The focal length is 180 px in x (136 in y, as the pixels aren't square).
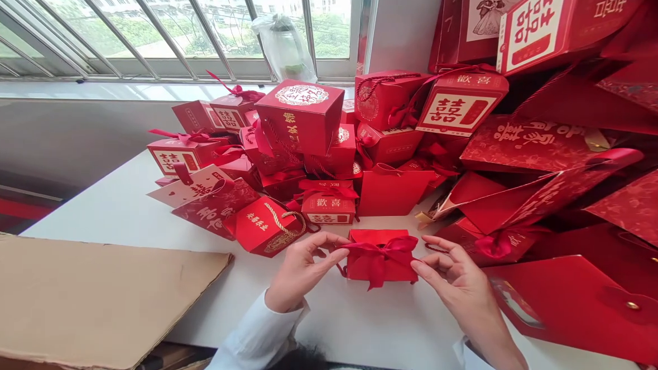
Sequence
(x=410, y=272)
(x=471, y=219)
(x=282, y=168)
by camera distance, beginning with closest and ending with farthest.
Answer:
(x=410, y=272) < (x=471, y=219) < (x=282, y=168)

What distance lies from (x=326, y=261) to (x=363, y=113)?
0.336 meters

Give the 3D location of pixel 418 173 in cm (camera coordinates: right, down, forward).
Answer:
(14.5, -2.5, 28.0)

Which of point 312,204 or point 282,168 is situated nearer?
point 312,204

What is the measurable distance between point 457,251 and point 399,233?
75 millimetres

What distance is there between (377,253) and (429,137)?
0.294 meters

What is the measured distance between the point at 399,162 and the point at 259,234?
0.327 m

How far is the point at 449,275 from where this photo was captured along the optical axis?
0.717ft

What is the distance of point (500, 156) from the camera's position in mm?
269

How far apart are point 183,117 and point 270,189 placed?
0.341m

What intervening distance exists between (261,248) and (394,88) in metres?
0.378

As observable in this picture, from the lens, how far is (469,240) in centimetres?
27.0

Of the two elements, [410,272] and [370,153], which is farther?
[370,153]

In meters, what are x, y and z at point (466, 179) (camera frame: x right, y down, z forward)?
(0.265, -0.014, 0.329)

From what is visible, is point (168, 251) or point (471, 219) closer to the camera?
point (471, 219)

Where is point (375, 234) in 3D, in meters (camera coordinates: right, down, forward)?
(0.070, 0.100, 0.263)

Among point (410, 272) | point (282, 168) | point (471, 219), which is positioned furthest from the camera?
point (282, 168)

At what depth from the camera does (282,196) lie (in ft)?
1.262

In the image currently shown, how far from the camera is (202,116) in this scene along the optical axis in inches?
17.52

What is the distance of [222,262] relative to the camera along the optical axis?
0.314 meters

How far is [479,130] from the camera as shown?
11.70 inches

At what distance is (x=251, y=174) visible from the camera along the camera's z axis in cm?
39.2

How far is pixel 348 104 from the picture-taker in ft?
1.277
